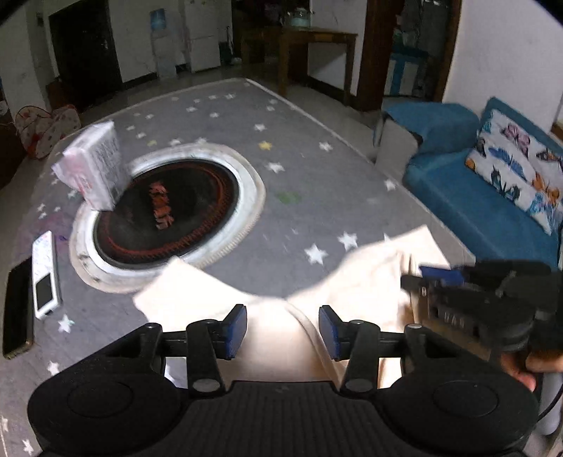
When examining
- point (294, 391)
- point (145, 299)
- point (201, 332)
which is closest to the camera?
point (294, 391)

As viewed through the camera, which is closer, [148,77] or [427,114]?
[427,114]

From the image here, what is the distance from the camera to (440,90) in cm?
134.1

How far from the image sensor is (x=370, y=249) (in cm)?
27.6

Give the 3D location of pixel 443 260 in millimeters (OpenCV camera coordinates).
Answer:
(191, 15, 271)

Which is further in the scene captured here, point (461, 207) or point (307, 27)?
point (307, 27)

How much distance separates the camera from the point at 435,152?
1009 millimetres

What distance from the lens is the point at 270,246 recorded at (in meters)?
0.300

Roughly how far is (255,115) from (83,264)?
0.461 m

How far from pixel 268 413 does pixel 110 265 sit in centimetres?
32.2

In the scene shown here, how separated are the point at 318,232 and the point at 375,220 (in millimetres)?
82

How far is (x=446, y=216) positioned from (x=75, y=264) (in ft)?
3.711

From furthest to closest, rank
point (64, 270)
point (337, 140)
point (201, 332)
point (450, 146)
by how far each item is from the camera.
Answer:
1. point (450, 146)
2. point (337, 140)
3. point (64, 270)
4. point (201, 332)

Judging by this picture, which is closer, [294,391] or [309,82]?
[294,391]

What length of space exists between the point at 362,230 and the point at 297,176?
13.3 centimetres

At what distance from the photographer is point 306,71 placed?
2.485m

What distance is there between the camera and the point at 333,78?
7.294 ft

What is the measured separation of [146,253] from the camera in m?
0.297

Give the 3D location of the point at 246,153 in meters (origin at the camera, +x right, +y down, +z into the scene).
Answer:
(-0.064, -0.164, 0.431)

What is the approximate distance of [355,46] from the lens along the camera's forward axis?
68.86 inches

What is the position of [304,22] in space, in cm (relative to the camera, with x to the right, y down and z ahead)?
(20.3, -216.5, 181.7)

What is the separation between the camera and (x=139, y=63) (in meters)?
2.947

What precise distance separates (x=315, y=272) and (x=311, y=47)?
2912mm
